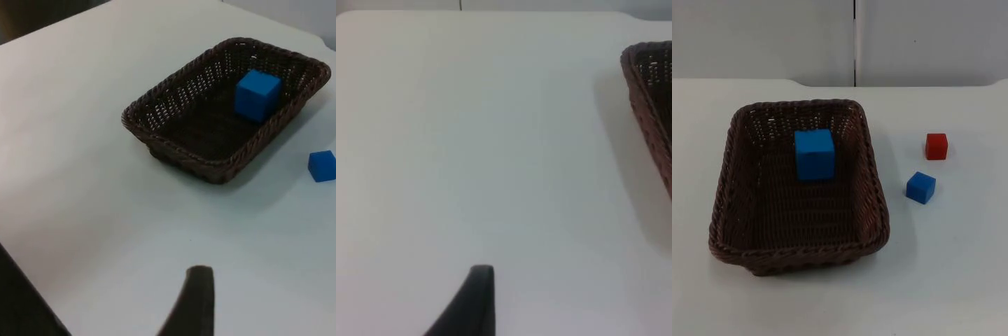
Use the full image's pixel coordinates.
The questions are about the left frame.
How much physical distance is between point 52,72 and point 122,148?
284 millimetres

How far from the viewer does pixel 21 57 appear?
2.928 ft

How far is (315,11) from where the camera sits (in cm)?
83.7

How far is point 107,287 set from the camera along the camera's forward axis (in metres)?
0.478

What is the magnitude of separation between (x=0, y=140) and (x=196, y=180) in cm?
32.6

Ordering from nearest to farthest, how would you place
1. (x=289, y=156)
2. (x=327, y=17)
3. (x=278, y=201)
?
(x=278, y=201) < (x=289, y=156) < (x=327, y=17)

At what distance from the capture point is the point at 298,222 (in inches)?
20.54

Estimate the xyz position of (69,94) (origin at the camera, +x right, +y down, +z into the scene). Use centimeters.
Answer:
(-17.5, -13.2, 78.0)

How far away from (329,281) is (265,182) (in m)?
0.165

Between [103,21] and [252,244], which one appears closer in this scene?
[252,244]

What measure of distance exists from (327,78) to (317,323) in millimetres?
372

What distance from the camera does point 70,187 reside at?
0.604 m

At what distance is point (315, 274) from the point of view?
0.467 m

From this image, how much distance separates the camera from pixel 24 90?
2.624ft

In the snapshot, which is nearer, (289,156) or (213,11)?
(289,156)

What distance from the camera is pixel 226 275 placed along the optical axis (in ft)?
1.559

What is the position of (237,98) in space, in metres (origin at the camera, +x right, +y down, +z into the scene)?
(0.106, -0.107, 0.654)
